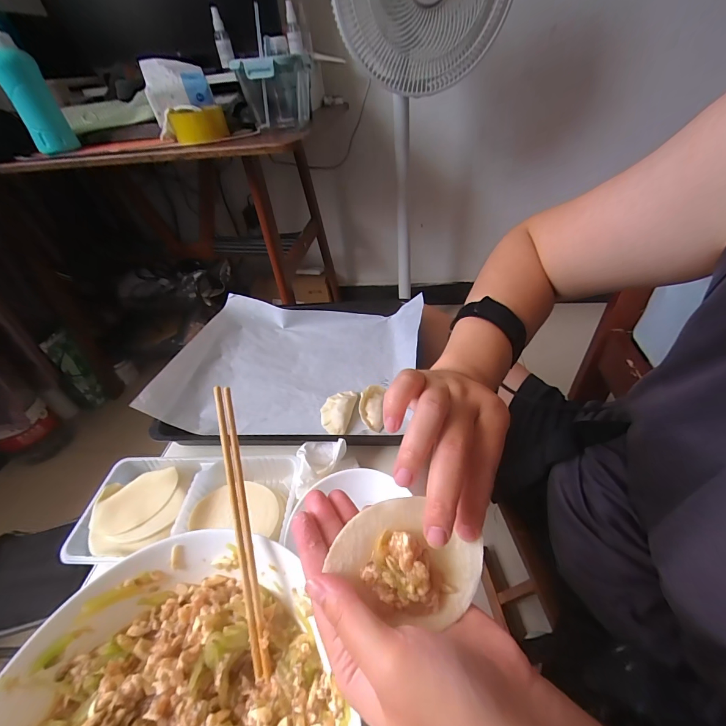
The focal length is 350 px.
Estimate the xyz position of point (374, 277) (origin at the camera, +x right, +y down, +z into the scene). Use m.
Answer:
(0.054, -0.382, 1.559)

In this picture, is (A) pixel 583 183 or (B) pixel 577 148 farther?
(A) pixel 583 183

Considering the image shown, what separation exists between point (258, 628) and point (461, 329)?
27.3 cm

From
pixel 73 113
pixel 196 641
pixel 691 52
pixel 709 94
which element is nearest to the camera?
pixel 196 641

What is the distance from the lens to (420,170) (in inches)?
41.97

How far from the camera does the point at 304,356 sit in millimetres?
539

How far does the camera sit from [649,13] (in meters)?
0.81

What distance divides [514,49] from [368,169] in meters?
0.56

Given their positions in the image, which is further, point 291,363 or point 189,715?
point 291,363

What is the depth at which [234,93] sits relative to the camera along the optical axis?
887 millimetres

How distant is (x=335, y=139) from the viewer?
1024 mm

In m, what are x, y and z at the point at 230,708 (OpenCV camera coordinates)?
(-0.084, 0.219, 0.225)

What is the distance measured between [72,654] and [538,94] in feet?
4.62

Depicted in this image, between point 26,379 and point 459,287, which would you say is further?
point 459,287

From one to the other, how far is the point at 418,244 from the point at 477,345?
49.37 inches

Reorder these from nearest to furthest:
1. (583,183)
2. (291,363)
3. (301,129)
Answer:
(291,363)
(301,129)
(583,183)

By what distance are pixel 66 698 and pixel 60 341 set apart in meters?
1.23

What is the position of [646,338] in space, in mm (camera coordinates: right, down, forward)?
(668, -57, 819)

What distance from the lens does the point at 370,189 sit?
1.34 meters

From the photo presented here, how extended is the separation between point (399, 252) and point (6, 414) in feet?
4.42

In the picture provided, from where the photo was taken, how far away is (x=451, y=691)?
14.0 centimetres

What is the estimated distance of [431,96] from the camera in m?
0.76

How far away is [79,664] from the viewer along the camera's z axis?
23.5 centimetres
